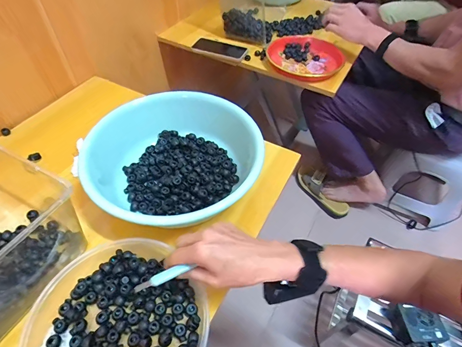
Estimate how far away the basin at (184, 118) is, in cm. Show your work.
Endpoints: (77, 159), (264, 159)
True size ~ 33.8 cm
Apparent size = 264 - 77 = 187 px
Focal length ~ 290 px
Distance = focal length * true size / apparent size = 290 * 33.8 / 187 = 52.4 cm
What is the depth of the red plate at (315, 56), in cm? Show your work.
Endpoints: (268, 45), (340, 68)
True size ~ 22.1 cm
Apparent size = sqrt((340 - 268)**2 + (68 - 45)**2) = 76 px
Distance = focal length * true size / apparent size = 290 * 22.1 / 76 = 84.3 cm
